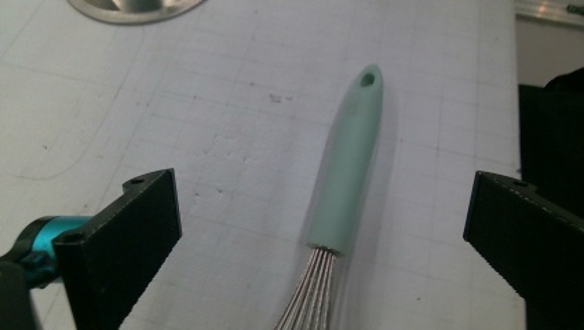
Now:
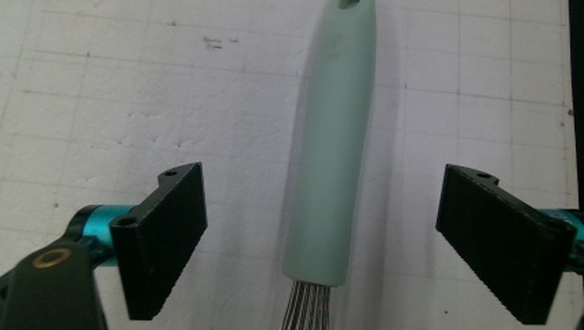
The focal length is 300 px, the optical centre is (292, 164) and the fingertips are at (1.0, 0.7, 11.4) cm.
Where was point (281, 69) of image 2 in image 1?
[318, 119]
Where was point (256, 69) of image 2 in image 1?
[302, 118]
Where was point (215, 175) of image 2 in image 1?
[266, 181]
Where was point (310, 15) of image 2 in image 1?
[341, 88]
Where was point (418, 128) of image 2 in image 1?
[407, 168]
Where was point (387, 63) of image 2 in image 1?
[390, 124]
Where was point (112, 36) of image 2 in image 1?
[212, 87]
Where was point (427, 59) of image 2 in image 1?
[418, 124]
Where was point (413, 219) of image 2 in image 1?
[399, 229]
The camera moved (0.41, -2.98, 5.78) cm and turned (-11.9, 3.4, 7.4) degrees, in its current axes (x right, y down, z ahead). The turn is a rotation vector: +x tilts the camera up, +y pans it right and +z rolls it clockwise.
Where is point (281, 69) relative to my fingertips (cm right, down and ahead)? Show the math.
In image 1: (318, 119)
Lens distortion: small
Corrected for the turn = (318, 119) rotated by (11.9, -3.4, -7.4) degrees = (291, 51)
Disparity in y = 51 - 69 = -18 px
Pixels from centre = 51 - 164 = -113 px
Depth = (focal length * move down - pixels from centre * move ahead) / disparity = (300 * (-2.98) - (-113) * 5.78) / (-18) = (-894 - (-653.14)) / (-18) = -240.86 / (-18) = 13.4 cm
Right of the camera = (x - centre x) * depth / focal length = (281 - 292) * 13.4 / 300 = -0.5 cm
Down from the camera = (y - centre y) * depth / focal length = (69 - 164) * 13.4 / 300 = -4.2 cm
Offset = (right, down, depth) - fingertips = (-0.5, -4.2, 13.4) - (1.0, 0.7, 11.4) = (-1.5, -4.9, 2.0) cm
Between the fingers? no
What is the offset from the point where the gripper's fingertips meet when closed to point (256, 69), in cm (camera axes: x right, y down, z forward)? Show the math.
In image 1: (302, 118)
Lens distortion: small
Corrected for the turn = (302, 118) rotated by (11.9, -3.4, -7.4) degrees = (274, 51)
Disparity in x = 274 - 256 = 18 px
Pixels from centre = 274 - 292 = -18 px
Depth = (focal length * move right - pixels from centre * move ahead) / disparity = (300 * 0.41 - (-18) * 5.78) / 18 = (123 - (-104.04)) / 18 = 227.04 / 18 = 12.6 cm
Right of the camera = (x - centre x) * depth / focal length = (256 - 292) * 12.6 / 300 = -1.5 cm
Down from the camera = (y - centre y) * depth / focal length = (69 - 164) * 12.6 / 300 = -4.0 cm
Offset = (right, down, depth) - fingertips = (-1.5, -4.0, 12.6) - (1.0, 0.7, 11.4) = (-2.5, -4.7, 1.2) cm
Between the fingers? no
